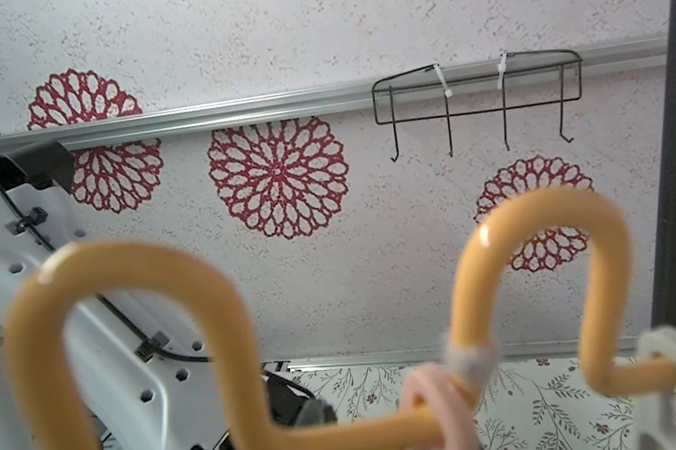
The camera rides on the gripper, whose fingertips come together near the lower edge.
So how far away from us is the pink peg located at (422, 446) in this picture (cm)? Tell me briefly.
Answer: 8 cm, roughly.
